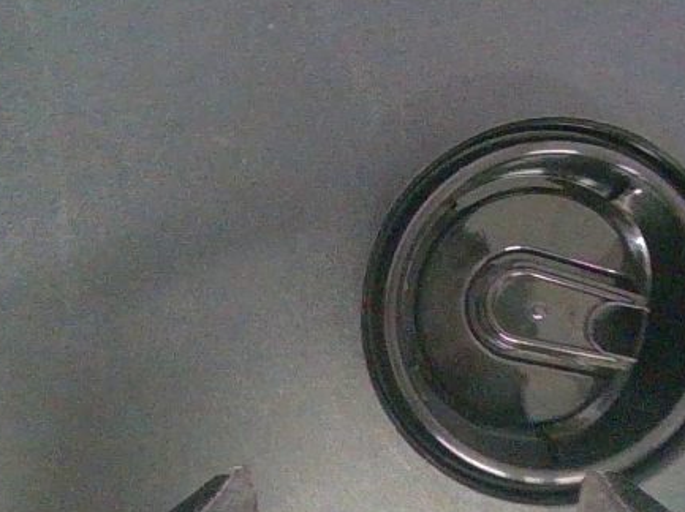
> the point at (342, 422) further than 3 in from cam
yes
> the point at (245, 64) further than 5 in from cam
yes
> the point at (103, 312) further than 4 in from cam
yes
> the point at (402, 280) further than 3.2 in from cam
yes
> the point at (442, 13) further than 3 in from cam
yes
> the point at (420, 158) further than 3 in from cam
yes
> The point at (163, 218) is how far from the camera, in inches?
6.1 in
